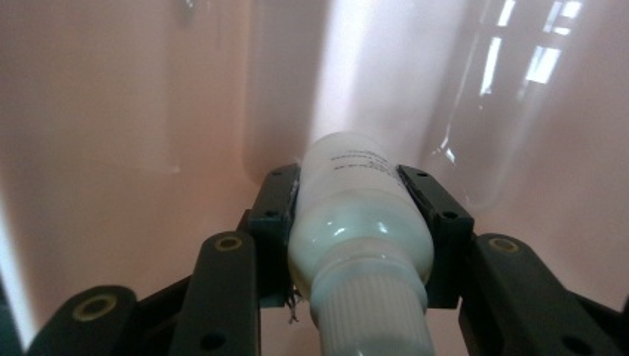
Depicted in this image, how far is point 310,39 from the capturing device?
0.150 m

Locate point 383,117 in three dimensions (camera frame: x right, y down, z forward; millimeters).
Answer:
(35, -30, 164)

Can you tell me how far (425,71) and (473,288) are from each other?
4.45 inches

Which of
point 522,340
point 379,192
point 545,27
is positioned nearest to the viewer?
point 522,340

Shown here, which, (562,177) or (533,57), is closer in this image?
(533,57)

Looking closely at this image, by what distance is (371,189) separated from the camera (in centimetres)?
7.3

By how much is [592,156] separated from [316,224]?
0.171 metres

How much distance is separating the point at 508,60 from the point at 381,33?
2.35 inches

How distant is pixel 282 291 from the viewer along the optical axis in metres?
0.079

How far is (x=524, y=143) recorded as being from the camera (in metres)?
0.164

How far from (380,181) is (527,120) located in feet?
0.410

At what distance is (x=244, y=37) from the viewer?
15.1 cm

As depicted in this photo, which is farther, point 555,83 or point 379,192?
point 555,83

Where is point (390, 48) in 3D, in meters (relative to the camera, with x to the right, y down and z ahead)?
(0.036, -0.060, 0.149)

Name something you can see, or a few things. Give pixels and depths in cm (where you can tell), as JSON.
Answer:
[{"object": "box", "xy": [112, 111]}, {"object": "white bottle", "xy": [355, 215], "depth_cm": 6.8}]

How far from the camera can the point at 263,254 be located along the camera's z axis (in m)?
0.077

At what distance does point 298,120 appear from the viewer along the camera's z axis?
167 millimetres

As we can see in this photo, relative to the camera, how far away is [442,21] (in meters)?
0.143
